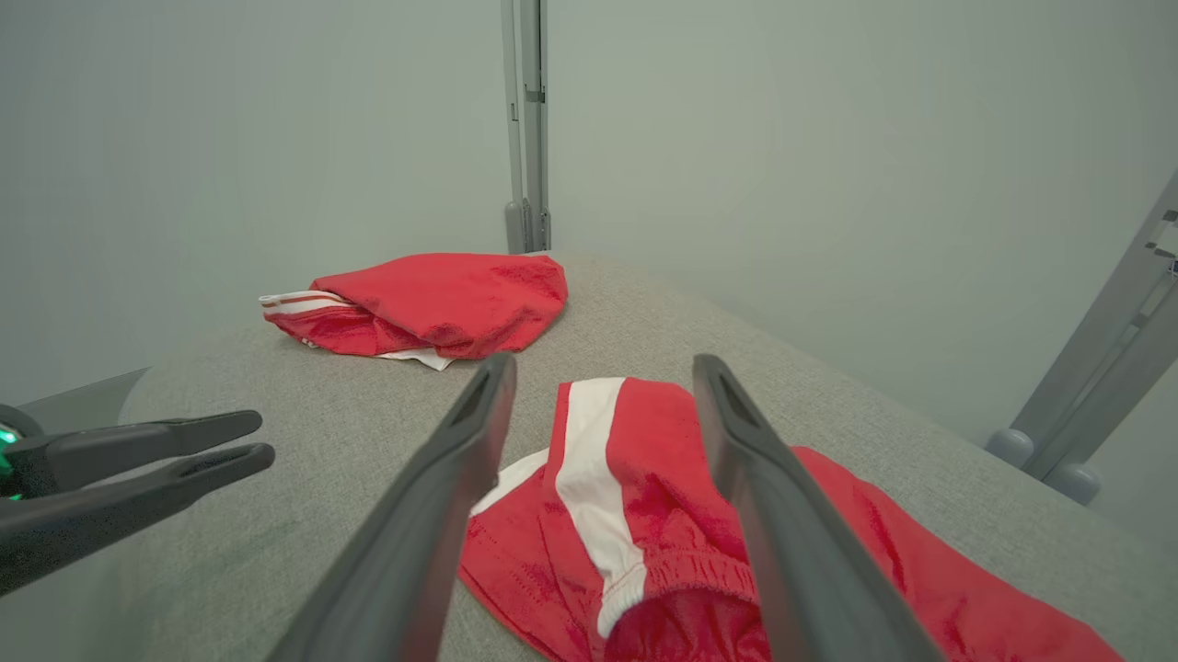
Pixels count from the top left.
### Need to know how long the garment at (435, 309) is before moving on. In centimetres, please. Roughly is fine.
A ruler laid along the garment at (435, 309) would read about 24 centimetres.

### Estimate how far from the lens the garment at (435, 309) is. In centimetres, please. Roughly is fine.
In this image, the depth of the garment at (435, 309) is roughly 35 centimetres.

